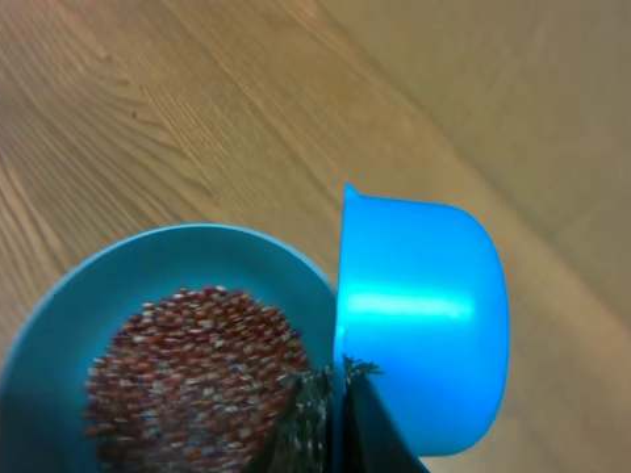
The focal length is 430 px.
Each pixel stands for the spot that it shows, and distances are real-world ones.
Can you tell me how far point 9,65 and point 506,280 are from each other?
0.492m

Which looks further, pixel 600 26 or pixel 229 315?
pixel 600 26

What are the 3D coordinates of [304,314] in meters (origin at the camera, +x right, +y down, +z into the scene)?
(-0.006, 0.049, 0.268)

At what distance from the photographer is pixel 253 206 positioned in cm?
37.5

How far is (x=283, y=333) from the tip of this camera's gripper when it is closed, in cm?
18.5

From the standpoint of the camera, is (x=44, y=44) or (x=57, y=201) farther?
(x=44, y=44)

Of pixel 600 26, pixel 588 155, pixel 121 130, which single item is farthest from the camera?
pixel 121 130

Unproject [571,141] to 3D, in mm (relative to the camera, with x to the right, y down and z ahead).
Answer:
(226, -84, 359)

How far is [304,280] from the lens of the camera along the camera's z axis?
9.91 inches

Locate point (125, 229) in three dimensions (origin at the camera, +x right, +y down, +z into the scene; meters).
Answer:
(-0.148, -0.006, 0.345)

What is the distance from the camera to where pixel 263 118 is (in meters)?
0.423

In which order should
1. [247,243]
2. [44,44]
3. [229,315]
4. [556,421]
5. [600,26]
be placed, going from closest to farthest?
[247,243], [229,315], [600,26], [556,421], [44,44]

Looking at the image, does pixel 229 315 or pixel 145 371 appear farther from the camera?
pixel 229 315

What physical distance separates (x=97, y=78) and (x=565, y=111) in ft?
1.391

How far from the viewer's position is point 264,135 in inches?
16.30

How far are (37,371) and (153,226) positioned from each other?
0.501ft

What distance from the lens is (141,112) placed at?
0.400 meters

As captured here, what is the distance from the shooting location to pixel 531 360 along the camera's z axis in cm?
35.3

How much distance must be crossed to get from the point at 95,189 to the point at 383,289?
0.327 meters

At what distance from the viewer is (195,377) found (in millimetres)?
257

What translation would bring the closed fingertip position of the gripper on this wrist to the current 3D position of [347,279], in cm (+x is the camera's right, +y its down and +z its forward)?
(0.1, -2.5, 0.2)

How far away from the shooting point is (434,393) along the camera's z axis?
0.095 m

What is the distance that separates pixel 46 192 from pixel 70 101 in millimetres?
96

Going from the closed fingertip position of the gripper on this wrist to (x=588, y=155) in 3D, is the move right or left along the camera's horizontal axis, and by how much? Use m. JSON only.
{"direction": "right", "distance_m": 0.231}

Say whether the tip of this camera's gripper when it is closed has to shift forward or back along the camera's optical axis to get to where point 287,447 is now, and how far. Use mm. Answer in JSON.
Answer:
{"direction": "back", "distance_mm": 34}

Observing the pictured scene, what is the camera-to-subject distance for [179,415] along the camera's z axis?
0.812ft

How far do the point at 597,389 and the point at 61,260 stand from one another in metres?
0.446
